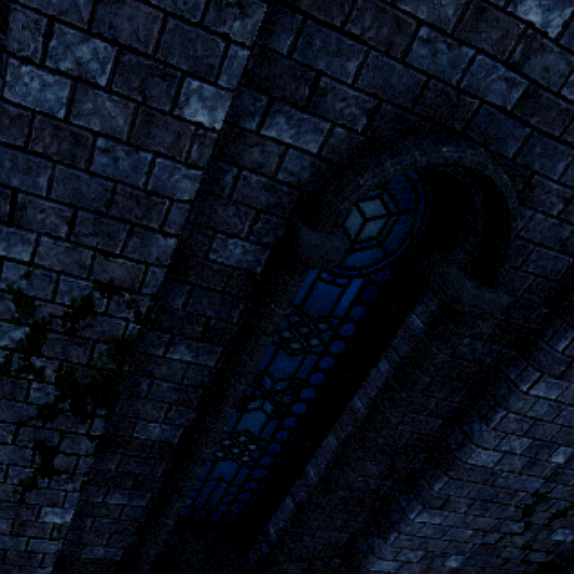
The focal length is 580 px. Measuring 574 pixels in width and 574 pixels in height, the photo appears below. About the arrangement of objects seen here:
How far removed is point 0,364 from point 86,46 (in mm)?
1747

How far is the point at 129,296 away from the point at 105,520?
2.33 m

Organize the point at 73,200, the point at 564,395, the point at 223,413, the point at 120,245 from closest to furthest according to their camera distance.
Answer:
1. the point at 73,200
2. the point at 120,245
3. the point at 223,413
4. the point at 564,395

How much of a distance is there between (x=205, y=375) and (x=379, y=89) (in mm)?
2005

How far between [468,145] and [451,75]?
367mm

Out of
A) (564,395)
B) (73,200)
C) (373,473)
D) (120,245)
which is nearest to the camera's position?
(73,200)

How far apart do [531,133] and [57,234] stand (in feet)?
8.96

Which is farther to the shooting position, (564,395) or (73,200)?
(564,395)

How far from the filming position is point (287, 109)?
3261 mm

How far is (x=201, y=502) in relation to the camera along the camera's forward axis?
17.3 feet

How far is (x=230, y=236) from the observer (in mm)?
3511

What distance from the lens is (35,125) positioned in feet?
8.67

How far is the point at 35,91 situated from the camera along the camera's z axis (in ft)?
8.48

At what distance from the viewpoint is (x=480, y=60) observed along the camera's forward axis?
11.3 feet

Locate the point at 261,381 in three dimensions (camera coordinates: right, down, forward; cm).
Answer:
(-22, 79, 471)

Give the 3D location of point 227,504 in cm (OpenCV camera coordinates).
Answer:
(-58, 212, 537)

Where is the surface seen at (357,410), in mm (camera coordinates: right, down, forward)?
(535, 979, 4550)

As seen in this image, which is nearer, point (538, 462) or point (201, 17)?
point (201, 17)

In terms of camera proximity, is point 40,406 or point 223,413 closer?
point 40,406

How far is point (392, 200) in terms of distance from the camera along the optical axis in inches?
167

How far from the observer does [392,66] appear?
10.9 ft

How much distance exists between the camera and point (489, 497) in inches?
201

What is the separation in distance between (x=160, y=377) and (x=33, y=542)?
65.6 inches
